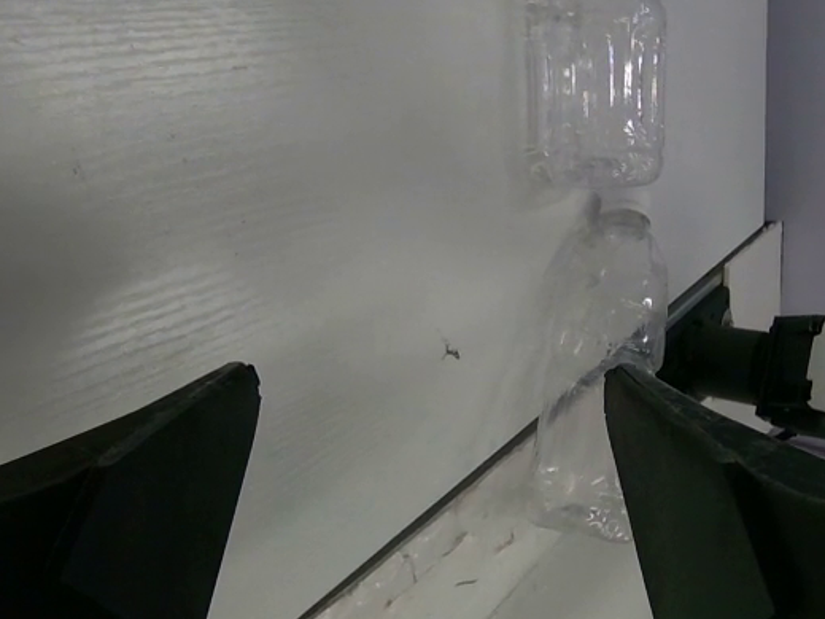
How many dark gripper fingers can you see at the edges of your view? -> There are two dark gripper fingers in view.
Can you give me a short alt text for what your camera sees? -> A gripper's dark jaws reach over a pale surface with clear plastic containers on the right.
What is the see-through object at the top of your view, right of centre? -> A clear plastic bottle or jar
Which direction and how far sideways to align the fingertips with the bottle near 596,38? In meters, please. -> 0.078 m to the right, roughly.
